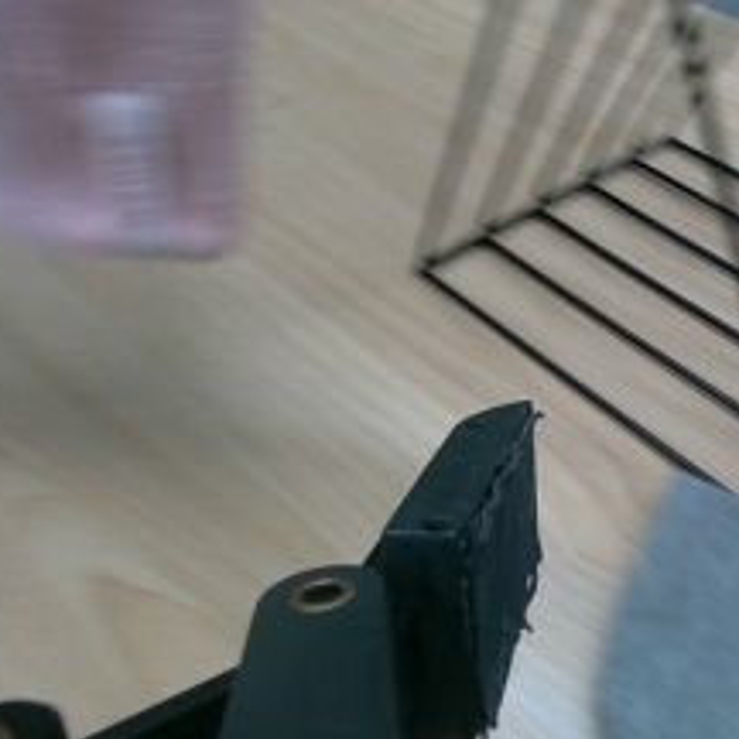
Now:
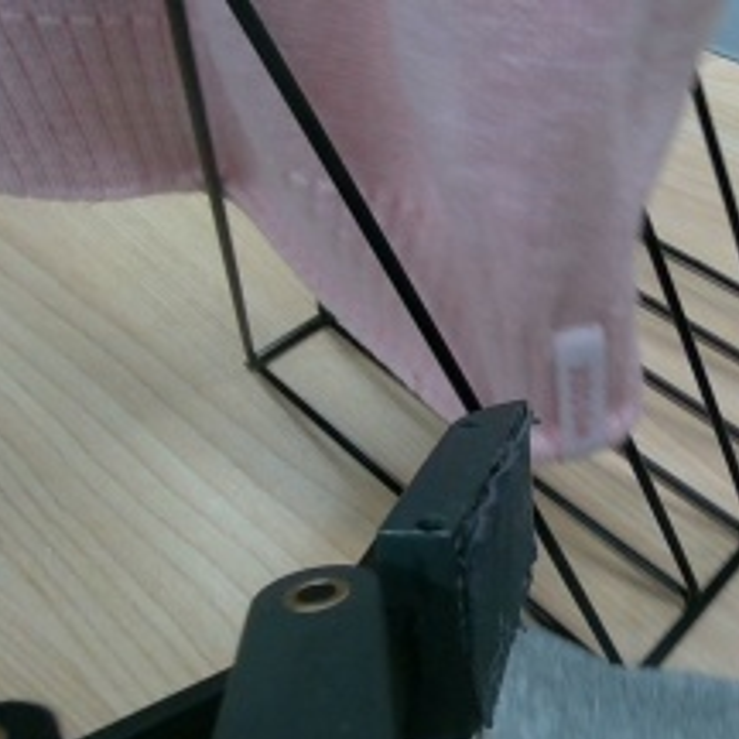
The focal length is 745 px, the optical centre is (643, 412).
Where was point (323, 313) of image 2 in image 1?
[485, 236]
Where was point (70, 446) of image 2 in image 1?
[261, 330]
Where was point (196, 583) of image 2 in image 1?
[395, 447]
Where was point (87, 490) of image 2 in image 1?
[282, 367]
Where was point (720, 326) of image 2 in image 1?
out of view
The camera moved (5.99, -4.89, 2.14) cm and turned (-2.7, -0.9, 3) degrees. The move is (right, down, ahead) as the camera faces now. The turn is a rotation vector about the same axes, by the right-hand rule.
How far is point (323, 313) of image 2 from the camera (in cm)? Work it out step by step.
In image 1: (485, 236)
Lens distortion: small
With the camera's turn undone = (485, 236) rotated by (2.7, 0.9, -3) degrees = (485, 207)
Disparity in x = 485 - 323 = 162 px
Pixels from centre = 485 - 643 = -158 px
Depth = (focal length * move right - pixels from centre * move ahead) / disparity = (745 * 5.99 - (-158) * 2.14) / 162 = (4462.55 - (-338.12)) / 162 = 4800.67 / 162 = 29.6 cm
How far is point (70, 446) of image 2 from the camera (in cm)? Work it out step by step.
In image 1: (261, 330)
Lens distortion: small
With the camera's turn undone = (261, 330) rotated by (2.7, 0.9, -3) degrees = (269, 315)
Disparity in x = 269 - 70 = 199 px
Pixels from centre = 269 - 643 = -374 px
Depth = (focal length * move right - pixels from centre * move ahead) / disparity = (745 * 5.99 - (-374) * 2.14) / 199 = (4462.55 - (-800.36)) / 199 = 5262.91 / 199 = 26.4 cm
